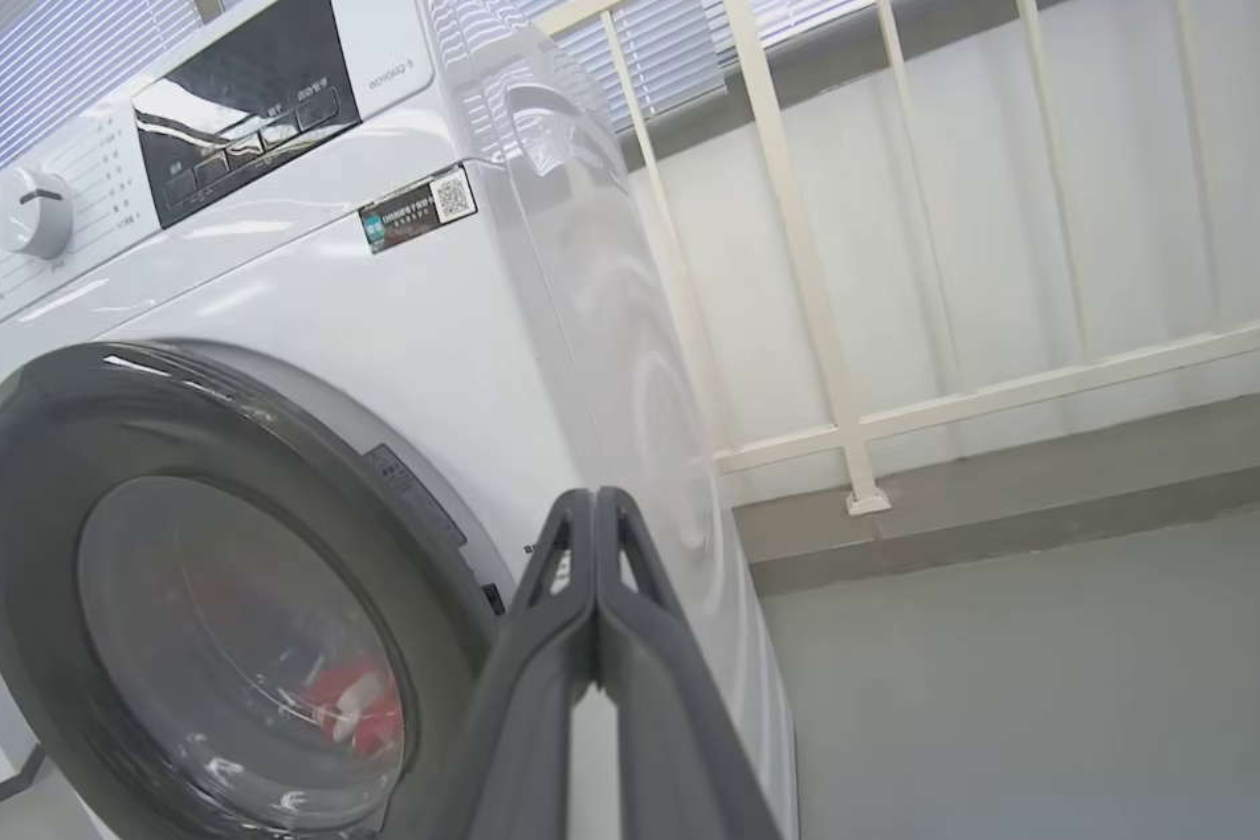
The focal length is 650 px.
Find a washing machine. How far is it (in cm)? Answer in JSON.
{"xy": [362, 362], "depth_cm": 36.3}
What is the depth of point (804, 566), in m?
1.179
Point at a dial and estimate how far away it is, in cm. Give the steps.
Pixel: (35, 213)
Edge pixels: (35, 168), (35, 255)
Span in pixels = 255 − 168 = 87 px
Real span ≈ 4.9 cm
Depth = focal length × real span / span in pixels = 650 × 4.9 / 87 = 36.6 cm
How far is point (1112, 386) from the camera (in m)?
1.177
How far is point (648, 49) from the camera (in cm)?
121.7
